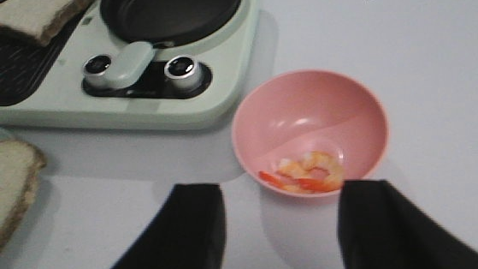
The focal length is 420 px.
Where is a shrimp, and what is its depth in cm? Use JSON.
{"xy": [308, 173], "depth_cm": 36.5}
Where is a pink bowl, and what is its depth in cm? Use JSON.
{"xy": [311, 121], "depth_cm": 40.7}
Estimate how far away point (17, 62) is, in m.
0.466
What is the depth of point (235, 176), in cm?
40.1
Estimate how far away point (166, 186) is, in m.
0.405
